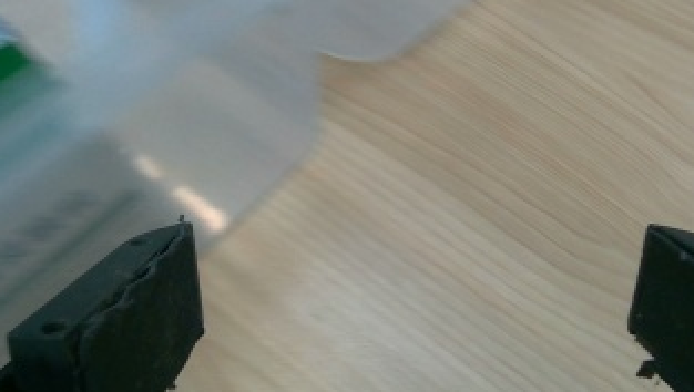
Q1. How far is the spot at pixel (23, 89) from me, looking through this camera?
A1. around 0.130 m

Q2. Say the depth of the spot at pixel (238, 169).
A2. around 0.207 m

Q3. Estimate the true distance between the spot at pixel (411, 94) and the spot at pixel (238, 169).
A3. around 0.088 m

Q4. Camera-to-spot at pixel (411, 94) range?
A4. around 0.230 m

